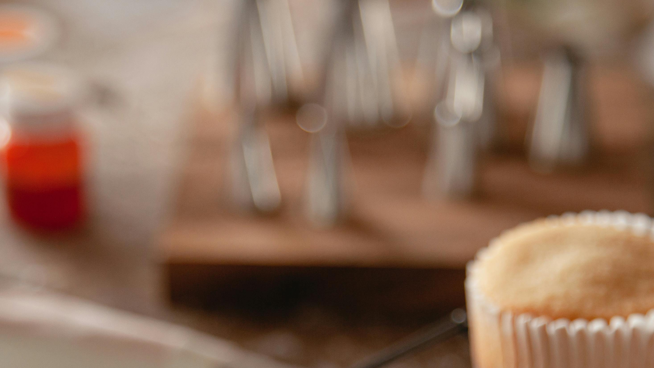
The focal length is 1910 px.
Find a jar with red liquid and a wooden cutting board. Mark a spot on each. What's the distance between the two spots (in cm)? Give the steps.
Jar with red liquid: pixel (37, 144), depth ≈ 70.6 cm
Wooden cutting board: pixel (387, 210), depth ≈ 70.0 cm
Gap across the image ≈ 13.1 cm
Depth gap = 70.6 - 70.0 = 0.6 cm
Distance = √(gap across the image² + depth gap²) = √(13.1² + 0.6²) = 13.1 cm
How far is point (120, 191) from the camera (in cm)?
74.8
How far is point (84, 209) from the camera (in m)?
0.731
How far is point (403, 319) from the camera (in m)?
0.670
